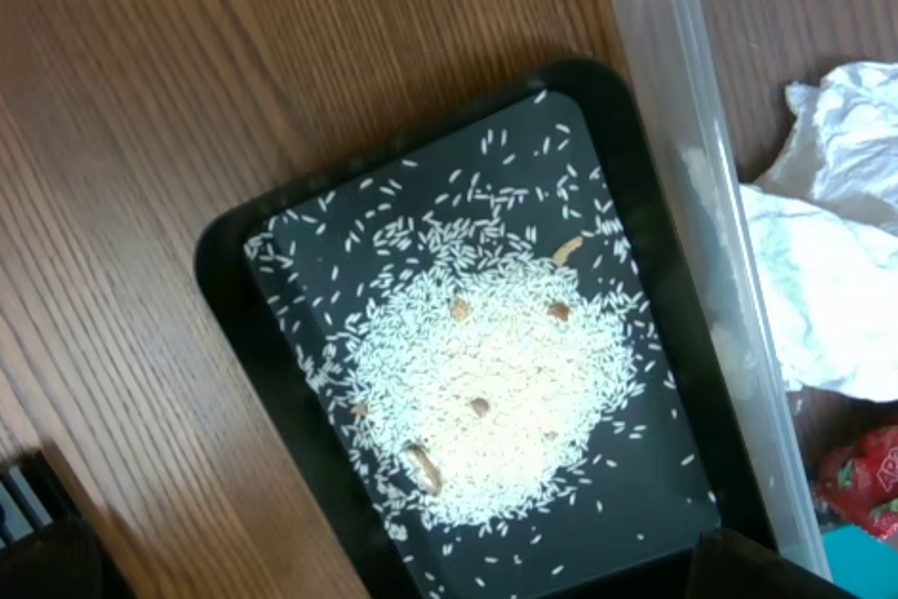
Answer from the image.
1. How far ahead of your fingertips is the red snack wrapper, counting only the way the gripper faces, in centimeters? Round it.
15 centimetres.
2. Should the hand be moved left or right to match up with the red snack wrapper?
My answer: right.
